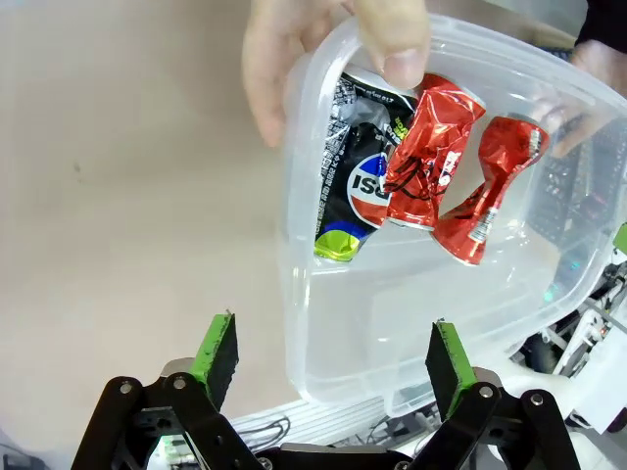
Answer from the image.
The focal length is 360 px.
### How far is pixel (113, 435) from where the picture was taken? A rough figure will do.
8 centimeters

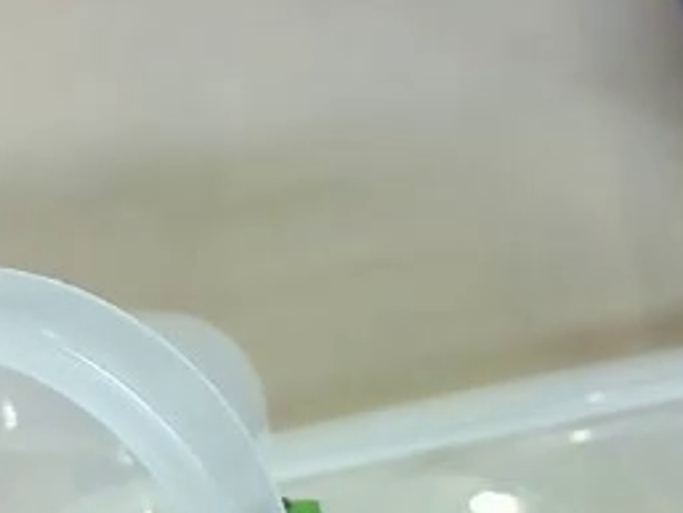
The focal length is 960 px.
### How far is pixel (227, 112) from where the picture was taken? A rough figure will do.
37 centimeters

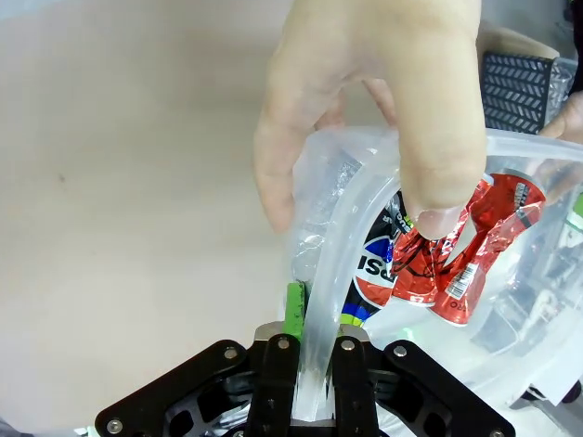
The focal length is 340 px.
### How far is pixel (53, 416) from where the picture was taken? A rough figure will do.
39 centimeters

